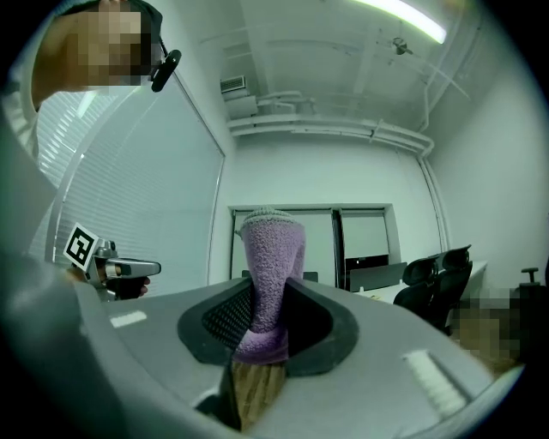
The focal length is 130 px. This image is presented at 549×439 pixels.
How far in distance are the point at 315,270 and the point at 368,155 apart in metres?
1.884

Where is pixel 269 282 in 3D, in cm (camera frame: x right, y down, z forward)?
(-0.1, 4.8, 8.9)

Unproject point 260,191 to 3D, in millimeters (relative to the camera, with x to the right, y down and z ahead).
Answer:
(-141, -329, 1653)

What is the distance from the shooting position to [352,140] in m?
1.737

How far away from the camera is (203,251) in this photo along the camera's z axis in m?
1.186

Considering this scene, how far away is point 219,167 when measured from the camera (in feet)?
4.817

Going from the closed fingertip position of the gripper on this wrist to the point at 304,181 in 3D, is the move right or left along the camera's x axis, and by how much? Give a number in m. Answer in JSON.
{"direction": "right", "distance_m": 0.444}

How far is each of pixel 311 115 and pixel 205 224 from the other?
5.894ft

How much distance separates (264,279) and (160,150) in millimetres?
1088

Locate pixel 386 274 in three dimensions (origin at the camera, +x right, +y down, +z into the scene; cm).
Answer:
(130.1, 65.3, 111.1)

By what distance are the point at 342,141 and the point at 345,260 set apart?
177.7cm

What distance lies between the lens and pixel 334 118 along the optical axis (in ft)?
4.336

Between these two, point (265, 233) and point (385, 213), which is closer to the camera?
point (265, 233)

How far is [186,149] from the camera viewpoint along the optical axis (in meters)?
0.925

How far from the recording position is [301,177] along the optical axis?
164.2 cm

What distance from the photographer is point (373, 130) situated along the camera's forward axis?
1.382 meters

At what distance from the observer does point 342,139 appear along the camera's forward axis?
1758 mm

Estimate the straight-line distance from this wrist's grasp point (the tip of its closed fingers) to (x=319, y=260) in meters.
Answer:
1.558

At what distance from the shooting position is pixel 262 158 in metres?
1.809

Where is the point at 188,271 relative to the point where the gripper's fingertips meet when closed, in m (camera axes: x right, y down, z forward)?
(-0.702, 0.413, 0.848)

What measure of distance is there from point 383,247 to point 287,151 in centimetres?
194.0

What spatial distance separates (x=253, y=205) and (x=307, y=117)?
1.319 m

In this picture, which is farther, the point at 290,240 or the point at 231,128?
the point at 231,128

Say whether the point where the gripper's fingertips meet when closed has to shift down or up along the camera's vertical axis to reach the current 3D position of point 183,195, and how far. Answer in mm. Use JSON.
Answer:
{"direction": "up", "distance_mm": 226}

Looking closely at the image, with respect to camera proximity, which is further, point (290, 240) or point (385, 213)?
point (385, 213)
